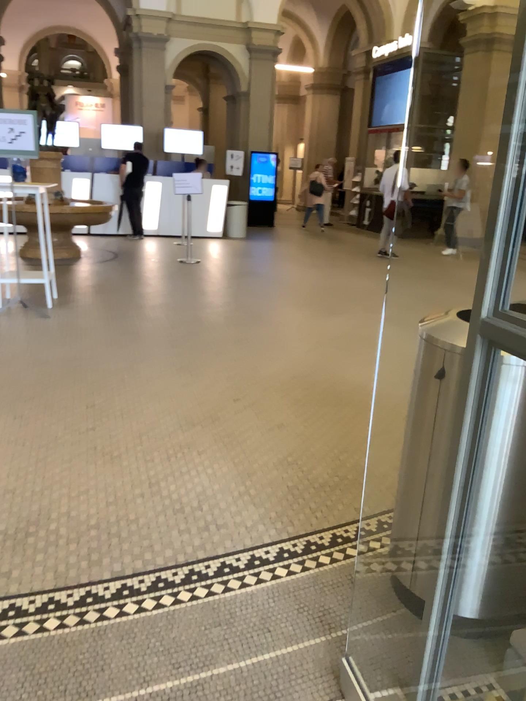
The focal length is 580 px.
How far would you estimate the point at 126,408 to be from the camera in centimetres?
358

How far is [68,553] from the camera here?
224cm

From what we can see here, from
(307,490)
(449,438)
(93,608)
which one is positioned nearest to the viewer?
(449,438)

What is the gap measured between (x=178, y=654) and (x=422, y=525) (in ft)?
3.07

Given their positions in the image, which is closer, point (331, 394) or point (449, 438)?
point (449, 438)

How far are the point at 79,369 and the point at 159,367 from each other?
1.84 feet

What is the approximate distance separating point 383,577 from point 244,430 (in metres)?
1.36

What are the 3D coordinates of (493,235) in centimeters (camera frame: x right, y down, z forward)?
(49, -24, 125)

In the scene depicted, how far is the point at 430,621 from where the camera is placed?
154 cm

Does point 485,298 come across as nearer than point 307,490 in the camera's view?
Yes

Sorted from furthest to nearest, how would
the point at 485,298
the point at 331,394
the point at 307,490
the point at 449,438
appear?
the point at 331,394
the point at 307,490
the point at 449,438
the point at 485,298

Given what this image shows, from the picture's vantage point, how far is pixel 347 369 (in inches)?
175

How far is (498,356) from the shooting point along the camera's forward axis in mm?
1536

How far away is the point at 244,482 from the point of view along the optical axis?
282 cm

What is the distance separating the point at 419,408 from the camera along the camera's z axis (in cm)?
196

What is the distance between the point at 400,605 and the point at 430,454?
604mm

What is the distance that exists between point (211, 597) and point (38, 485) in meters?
1.09

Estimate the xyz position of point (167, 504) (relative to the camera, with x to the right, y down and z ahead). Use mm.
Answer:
(-432, 693, 2602)

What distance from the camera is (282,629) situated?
192cm

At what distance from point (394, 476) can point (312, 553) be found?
0.72 meters

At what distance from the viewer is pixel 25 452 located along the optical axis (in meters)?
2.99

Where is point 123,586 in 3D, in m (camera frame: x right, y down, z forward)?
(-0.50, 0.85, 2.08)
